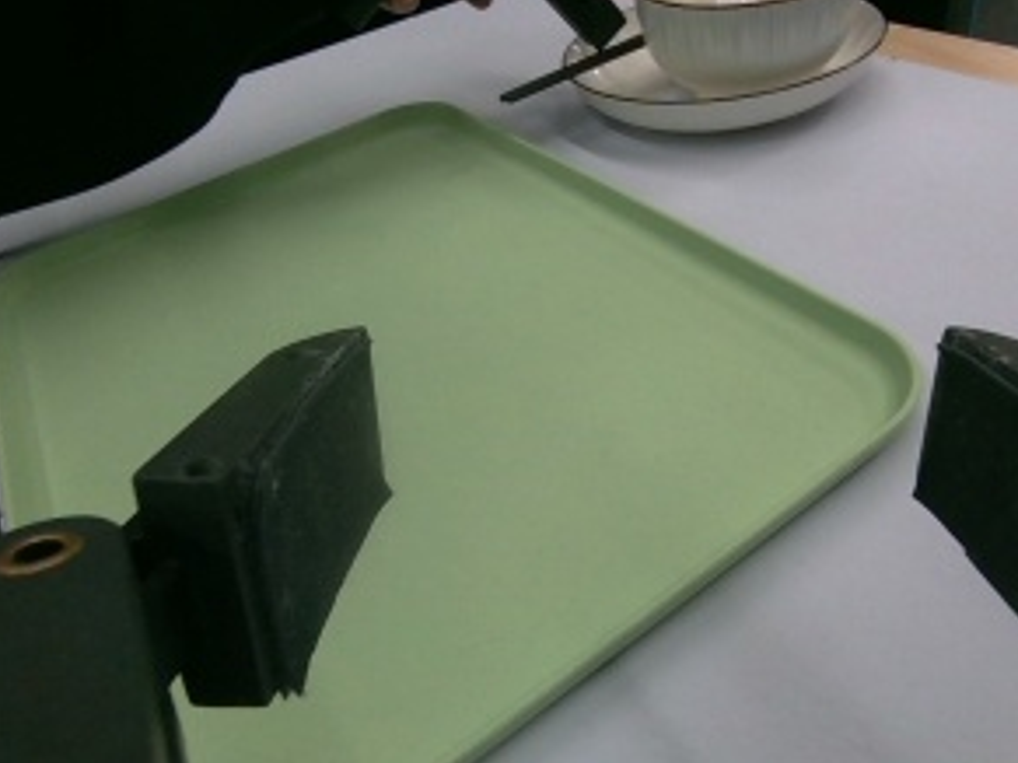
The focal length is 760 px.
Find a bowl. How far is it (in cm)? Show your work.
Location: (743, 36)
Edges: (645, 36), (844, 36)
Size in the image = 844 - 645 = 199 px
True size: about 10.0 cm
Distance = focal length * true size / size in the image = 760 * 10.0 / 199 = 38.2 cm
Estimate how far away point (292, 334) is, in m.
0.324
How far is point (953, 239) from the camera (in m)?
0.310
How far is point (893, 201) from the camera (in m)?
0.337
